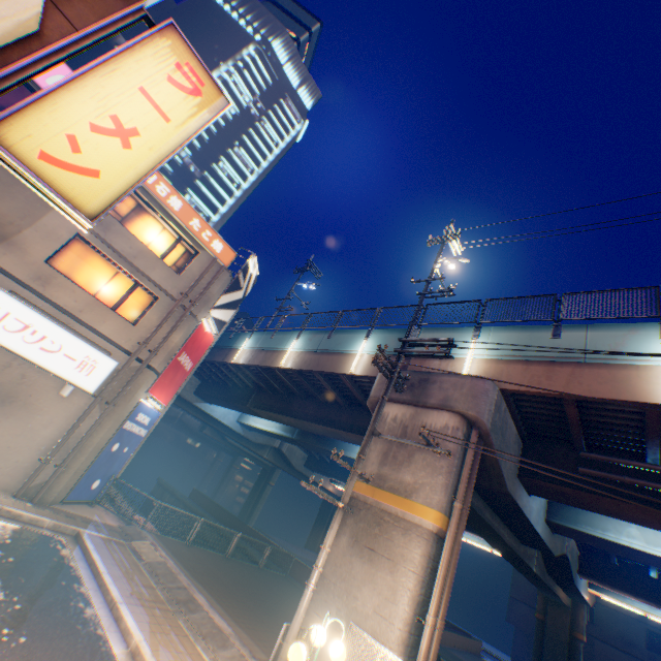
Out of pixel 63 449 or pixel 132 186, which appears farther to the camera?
pixel 63 449

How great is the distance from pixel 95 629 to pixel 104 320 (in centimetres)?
991

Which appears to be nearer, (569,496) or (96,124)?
(96,124)

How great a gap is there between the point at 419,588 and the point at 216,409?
26691 millimetres

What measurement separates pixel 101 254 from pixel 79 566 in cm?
1083

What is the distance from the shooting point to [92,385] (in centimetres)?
1260

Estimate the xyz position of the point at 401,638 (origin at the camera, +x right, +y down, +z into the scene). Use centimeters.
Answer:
(161, 703, 754)

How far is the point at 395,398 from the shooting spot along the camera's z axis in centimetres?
1160

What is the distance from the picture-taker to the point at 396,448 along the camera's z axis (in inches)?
411

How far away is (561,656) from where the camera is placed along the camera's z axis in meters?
25.7

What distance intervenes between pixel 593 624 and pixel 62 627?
47.5 m

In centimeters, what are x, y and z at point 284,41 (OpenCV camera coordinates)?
(-781, -4905, 5616)

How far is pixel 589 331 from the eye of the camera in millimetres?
10117

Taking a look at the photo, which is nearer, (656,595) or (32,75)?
(32,75)

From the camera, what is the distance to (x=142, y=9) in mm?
4957

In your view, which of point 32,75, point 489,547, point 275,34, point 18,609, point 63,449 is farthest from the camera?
point 275,34

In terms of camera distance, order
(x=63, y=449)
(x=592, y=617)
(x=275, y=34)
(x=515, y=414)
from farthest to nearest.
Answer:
(x=275, y=34), (x=592, y=617), (x=63, y=449), (x=515, y=414)

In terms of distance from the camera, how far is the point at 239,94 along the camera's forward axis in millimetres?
49594

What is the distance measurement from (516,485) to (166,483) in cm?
3110

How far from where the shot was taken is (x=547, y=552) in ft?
53.2

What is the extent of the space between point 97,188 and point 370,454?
386 inches

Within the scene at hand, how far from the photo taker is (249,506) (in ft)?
173

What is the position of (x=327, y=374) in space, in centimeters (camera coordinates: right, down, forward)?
(-13, 227, 1711)
